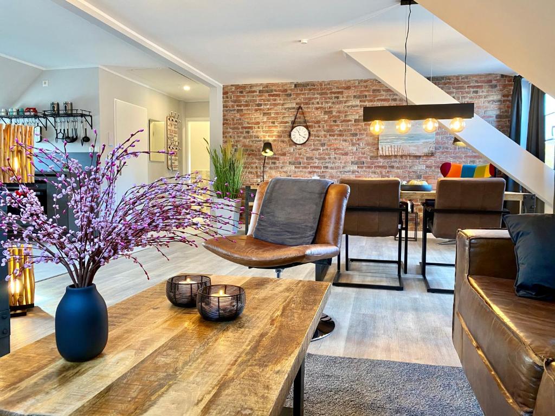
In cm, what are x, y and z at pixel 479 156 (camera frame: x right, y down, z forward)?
(315, -80, 655)

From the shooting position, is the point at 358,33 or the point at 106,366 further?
the point at 358,33

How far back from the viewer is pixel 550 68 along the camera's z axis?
266 cm

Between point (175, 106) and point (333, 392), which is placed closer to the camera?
point (333, 392)

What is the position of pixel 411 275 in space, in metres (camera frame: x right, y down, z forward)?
(1.25, 0.63, 3.92)

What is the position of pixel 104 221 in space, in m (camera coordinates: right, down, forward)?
(-0.39, 0.03, 0.95)

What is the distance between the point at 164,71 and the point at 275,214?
184 inches

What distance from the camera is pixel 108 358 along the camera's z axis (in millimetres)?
1000

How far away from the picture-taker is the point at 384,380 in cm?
181

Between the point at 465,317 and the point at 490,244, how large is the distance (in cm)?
35

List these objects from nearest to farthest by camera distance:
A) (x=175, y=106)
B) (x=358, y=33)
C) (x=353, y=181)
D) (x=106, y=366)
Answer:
1. (x=106, y=366)
2. (x=353, y=181)
3. (x=358, y=33)
4. (x=175, y=106)

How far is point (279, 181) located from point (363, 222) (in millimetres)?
1019

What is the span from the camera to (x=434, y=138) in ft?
21.8

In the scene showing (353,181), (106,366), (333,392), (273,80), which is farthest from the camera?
(273,80)

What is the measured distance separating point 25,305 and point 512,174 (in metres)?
5.26

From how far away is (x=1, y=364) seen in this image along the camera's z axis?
3.18 ft

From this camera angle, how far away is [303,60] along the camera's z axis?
19.2 ft

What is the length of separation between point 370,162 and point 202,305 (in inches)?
236

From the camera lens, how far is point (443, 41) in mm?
5004

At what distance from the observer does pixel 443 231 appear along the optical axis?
3.53 meters

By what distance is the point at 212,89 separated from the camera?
7.22 meters

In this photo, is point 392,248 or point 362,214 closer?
point 362,214

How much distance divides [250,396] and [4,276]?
1.65m
